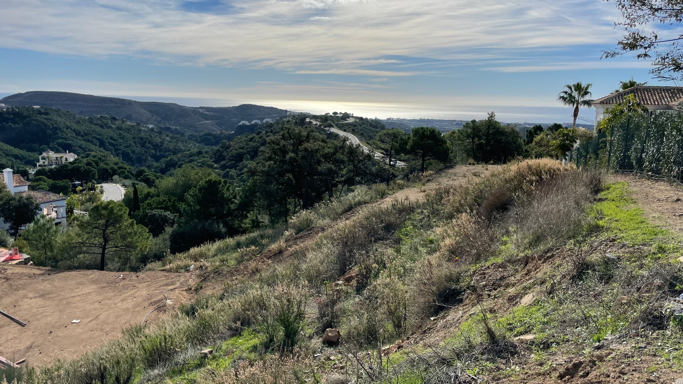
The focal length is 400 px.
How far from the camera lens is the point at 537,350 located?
3.33 meters

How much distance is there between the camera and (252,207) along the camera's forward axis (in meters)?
27.1

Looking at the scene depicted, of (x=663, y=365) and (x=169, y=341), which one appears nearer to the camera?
(x=663, y=365)

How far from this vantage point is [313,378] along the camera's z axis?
3.98 meters

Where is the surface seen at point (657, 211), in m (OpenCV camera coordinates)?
(5.00, 0.31, 6.35)

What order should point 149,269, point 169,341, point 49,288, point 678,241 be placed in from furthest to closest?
point 149,269 > point 49,288 > point 169,341 > point 678,241

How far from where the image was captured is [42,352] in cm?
873

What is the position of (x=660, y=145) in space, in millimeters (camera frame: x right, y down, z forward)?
(7630, -1119, 9594)

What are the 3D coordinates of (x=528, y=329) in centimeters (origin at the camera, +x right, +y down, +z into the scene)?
(171, 126, 367)

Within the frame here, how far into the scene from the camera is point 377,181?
2797 cm

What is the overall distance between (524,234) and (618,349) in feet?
10.4

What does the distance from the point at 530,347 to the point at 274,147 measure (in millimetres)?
21070

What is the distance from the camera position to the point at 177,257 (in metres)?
16.4

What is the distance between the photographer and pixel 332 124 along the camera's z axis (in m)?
75.7

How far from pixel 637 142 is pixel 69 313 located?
616 inches

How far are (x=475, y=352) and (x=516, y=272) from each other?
209 centimetres

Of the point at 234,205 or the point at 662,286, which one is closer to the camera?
the point at 662,286

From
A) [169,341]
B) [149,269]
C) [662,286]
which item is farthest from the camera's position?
[149,269]

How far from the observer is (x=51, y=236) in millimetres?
16453

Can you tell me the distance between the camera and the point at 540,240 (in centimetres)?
567

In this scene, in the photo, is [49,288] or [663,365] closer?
[663,365]

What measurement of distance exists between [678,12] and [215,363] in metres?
8.32

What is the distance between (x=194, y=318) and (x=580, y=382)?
6.79 meters
